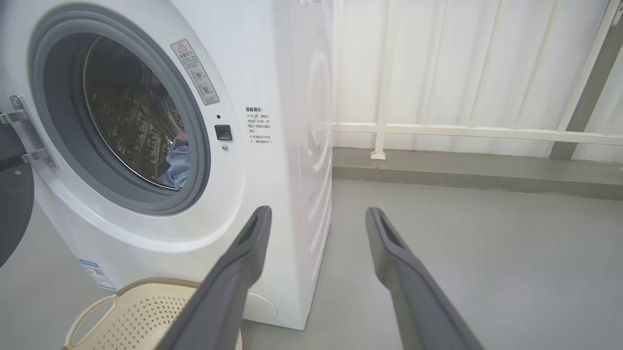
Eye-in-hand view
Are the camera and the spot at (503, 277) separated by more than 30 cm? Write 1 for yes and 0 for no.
1
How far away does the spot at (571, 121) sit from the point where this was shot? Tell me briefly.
100.5 cm.
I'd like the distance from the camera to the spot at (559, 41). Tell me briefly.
Close to 89.6 cm.
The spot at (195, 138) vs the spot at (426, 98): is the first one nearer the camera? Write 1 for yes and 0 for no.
1
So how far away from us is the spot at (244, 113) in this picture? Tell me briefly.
30.5 cm.
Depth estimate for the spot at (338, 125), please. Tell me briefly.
123.3 cm.
